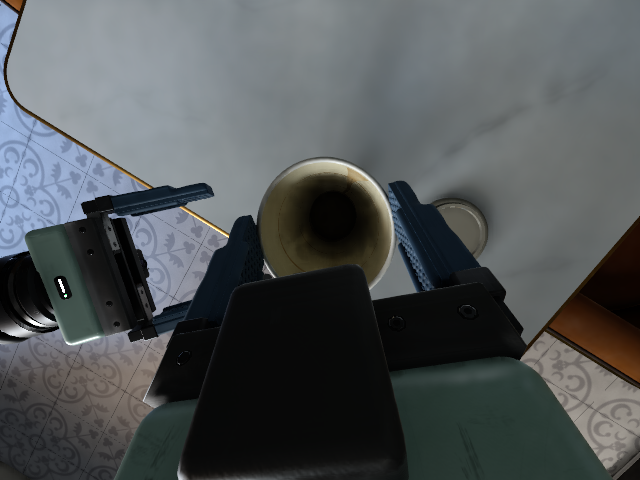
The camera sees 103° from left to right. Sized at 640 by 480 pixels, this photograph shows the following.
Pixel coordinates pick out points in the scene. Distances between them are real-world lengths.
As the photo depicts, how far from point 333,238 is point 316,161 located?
0.537ft

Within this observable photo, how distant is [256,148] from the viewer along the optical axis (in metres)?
0.329

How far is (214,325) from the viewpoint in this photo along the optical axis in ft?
0.318

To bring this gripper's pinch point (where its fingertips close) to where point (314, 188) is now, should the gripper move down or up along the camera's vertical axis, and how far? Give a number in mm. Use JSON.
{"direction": "up", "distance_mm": 35}

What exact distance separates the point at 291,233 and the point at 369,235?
0.067m

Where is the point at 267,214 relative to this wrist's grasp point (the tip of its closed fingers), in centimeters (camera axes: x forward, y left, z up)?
(0.8, 3.6, 0.3)

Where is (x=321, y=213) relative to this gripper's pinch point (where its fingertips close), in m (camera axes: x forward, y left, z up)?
(0.142, 0.000, 0.018)

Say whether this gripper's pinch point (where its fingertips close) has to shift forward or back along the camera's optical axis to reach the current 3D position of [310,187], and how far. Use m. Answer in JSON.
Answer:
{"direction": "forward", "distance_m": 0.067}

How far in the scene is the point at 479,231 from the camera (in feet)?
1.017

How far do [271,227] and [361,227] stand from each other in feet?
0.359

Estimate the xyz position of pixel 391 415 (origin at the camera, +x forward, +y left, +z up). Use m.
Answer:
(0.033, -0.009, -0.023)

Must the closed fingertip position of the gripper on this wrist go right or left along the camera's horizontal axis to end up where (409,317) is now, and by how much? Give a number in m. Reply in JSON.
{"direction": "right", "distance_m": 0.022}

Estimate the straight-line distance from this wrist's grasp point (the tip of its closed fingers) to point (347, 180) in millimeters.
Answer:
50

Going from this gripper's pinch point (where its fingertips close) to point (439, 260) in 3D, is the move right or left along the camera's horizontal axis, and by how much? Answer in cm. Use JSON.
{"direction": "right", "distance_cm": 4.2}

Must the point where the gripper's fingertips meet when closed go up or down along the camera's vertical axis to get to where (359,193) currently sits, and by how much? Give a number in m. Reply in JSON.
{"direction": "up", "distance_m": 0.025}

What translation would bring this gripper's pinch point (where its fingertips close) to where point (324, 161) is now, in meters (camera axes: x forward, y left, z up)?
(-0.011, -0.001, 0.032)

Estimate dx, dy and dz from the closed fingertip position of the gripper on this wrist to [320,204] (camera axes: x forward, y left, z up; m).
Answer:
(0.141, 0.001, 0.028)

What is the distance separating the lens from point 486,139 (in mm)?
303

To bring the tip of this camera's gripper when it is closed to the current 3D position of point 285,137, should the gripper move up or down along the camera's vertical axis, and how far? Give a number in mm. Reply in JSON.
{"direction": "up", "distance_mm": 117}

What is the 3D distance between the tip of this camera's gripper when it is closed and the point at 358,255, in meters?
0.070
